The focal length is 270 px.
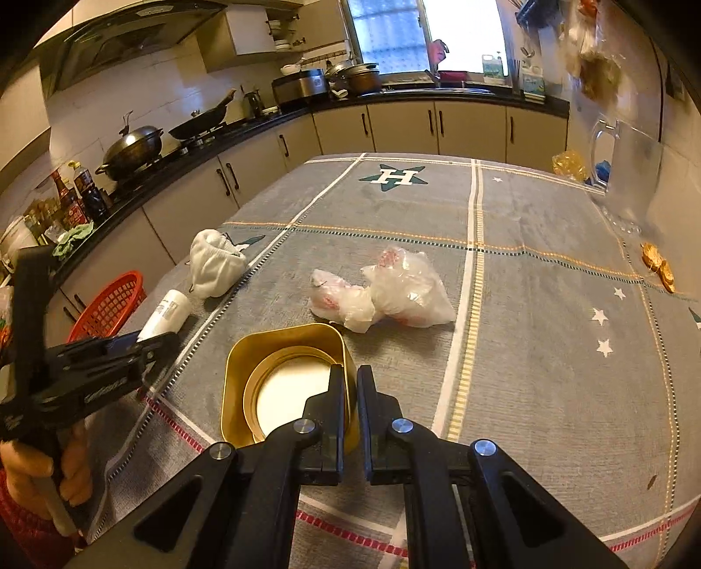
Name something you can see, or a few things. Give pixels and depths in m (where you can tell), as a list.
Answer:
- gold tin (281, 363): 0.139 m
- glass pitcher (627, 175)

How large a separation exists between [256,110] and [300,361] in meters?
1.849

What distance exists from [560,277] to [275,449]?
0.250 m

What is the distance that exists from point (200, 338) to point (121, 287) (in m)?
0.302

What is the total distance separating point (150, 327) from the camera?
19.4 centimetres

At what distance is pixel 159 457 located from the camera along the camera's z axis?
136mm

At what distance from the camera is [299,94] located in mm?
1222

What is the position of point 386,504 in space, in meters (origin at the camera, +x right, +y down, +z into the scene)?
(0.021, 0.103, 0.108)

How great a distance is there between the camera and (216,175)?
917mm

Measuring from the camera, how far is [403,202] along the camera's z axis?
1.018 ft

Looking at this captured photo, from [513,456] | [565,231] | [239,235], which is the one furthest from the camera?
[239,235]

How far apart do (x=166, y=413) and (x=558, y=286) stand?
33.8cm

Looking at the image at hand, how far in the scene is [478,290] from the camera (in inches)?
7.62

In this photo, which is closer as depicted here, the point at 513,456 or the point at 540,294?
the point at 513,456

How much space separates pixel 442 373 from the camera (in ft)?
0.508

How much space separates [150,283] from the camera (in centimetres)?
76.4

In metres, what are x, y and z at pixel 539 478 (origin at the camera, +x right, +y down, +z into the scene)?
(0.105, 0.096, 0.093)

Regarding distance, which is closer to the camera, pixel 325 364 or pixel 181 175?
pixel 325 364
